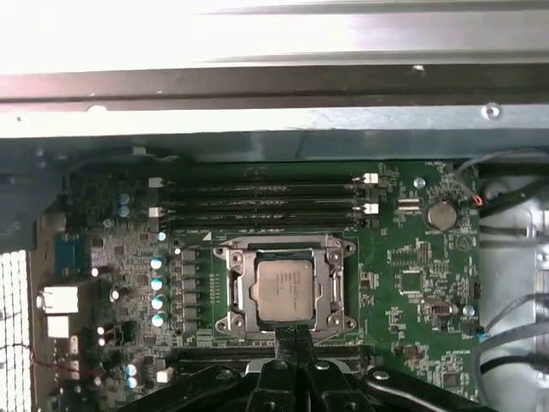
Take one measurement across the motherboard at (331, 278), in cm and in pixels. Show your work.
Actual size ~ 28.1 cm
Endpoints: (80, 287), (477, 273)
Size in pixels = sqrt((477 - 80)**2 + (287 - 273)**2) = 397 px
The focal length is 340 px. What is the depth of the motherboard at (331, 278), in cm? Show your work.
Distance from the camera = focal length * actual size / size in pixels = 340 * 28.1 / 397 = 24.1 cm
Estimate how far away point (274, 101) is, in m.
0.097
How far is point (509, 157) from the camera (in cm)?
24.6
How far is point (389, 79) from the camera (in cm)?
9.6
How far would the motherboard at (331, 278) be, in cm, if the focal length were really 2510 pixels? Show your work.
Distance from the camera = focal length * actual size / size in pixels = 2510 * 28.1 / 397 = 177.7 cm
